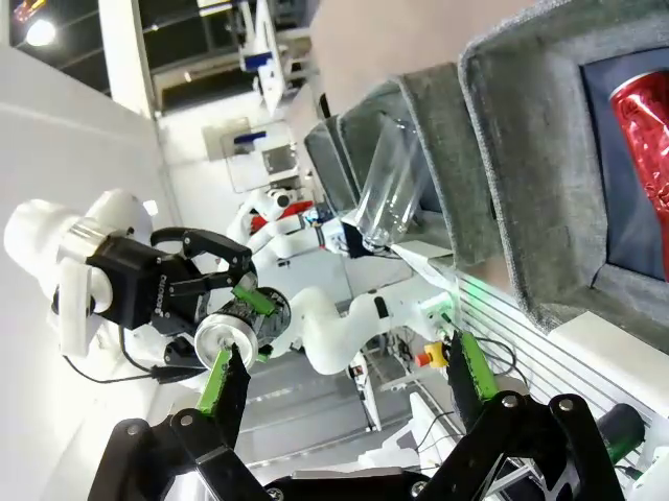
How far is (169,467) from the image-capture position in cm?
8.8

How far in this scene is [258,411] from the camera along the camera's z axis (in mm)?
3772

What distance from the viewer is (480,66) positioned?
232 millimetres

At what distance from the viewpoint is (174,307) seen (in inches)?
11.74

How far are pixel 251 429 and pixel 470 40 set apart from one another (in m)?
3.917

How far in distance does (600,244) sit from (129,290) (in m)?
0.362

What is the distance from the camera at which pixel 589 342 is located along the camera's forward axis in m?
0.187

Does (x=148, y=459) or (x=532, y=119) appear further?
(x=532, y=119)

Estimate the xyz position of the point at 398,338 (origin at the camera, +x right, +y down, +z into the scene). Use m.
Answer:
(0.173, 0.216, 1.001)

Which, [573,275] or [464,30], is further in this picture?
[464,30]

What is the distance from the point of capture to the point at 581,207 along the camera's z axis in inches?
9.83

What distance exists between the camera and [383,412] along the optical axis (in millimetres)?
1059

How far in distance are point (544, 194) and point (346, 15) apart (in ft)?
1.474

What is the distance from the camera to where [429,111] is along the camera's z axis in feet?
0.930

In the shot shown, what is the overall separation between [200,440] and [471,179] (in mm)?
292

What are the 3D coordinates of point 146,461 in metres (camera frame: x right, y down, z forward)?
(-0.051, 0.055, 0.084)

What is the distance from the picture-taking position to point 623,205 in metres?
0.213

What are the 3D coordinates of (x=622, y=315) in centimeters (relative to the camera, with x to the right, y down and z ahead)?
(19.0, 3.8, 19.9)

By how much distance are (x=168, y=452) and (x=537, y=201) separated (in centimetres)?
28.2

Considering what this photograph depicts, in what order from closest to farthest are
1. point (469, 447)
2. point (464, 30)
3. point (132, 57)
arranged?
point (469, 447) < point (464, 30) < point (132, 57)

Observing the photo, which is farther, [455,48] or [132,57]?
[132,57]

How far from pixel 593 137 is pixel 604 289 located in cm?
11.3

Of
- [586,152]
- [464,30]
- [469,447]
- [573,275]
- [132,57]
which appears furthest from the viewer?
[132,57]
